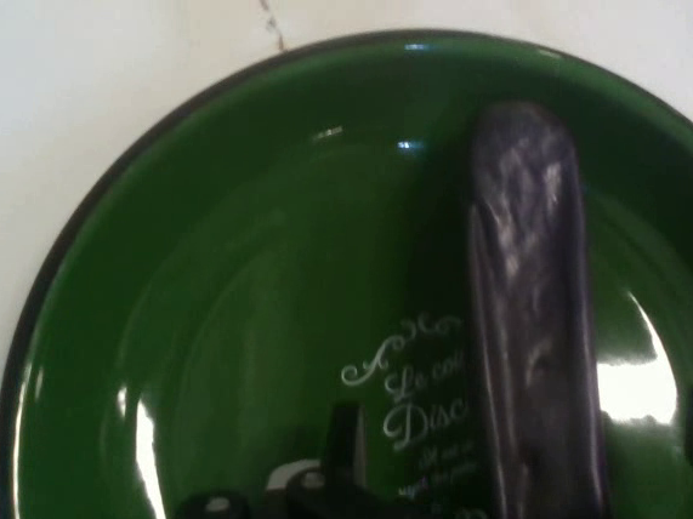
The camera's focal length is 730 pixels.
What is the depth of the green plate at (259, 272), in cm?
21.0
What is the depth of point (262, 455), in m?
0.21
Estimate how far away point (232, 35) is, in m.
0.24
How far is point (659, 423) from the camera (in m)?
0.22
